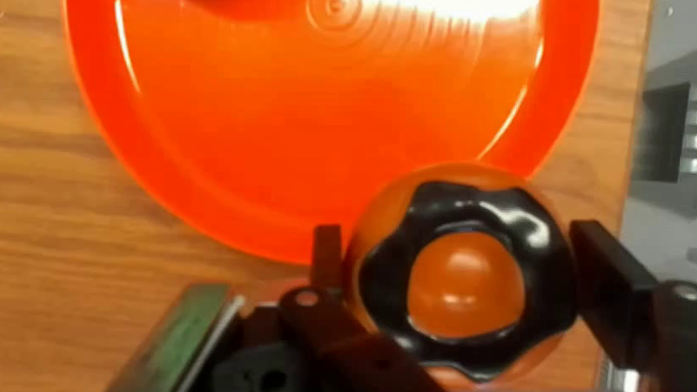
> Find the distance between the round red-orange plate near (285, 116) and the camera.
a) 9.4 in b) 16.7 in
a
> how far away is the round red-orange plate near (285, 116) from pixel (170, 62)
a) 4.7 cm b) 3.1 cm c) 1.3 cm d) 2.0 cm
a
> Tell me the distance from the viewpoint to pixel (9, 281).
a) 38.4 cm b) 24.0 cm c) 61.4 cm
b
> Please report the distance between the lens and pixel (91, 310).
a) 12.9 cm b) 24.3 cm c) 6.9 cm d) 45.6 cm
b
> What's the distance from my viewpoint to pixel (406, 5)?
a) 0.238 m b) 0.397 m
a
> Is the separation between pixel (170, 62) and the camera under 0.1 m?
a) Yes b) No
b
